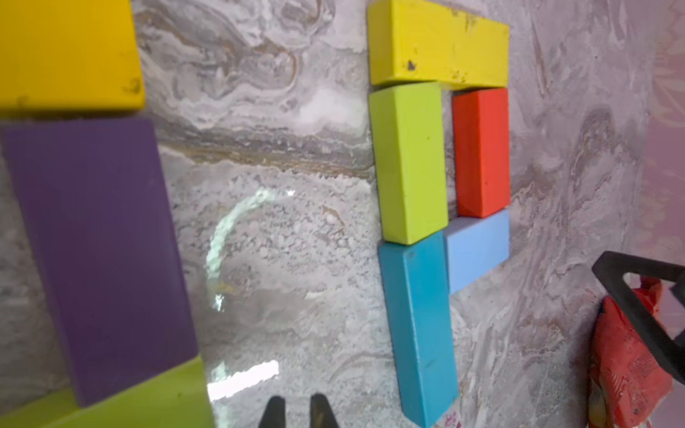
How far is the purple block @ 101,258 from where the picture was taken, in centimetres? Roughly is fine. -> Roughly 7 cm.
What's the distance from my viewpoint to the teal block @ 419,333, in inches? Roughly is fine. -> Roughly 6 in.
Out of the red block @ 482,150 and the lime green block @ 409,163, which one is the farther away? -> The red block.
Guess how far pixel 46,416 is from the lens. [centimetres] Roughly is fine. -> Roughly 6 cm.
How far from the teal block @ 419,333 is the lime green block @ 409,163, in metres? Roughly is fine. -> Roughly 0.07 m.
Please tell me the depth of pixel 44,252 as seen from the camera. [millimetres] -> Roughly 59 mm.
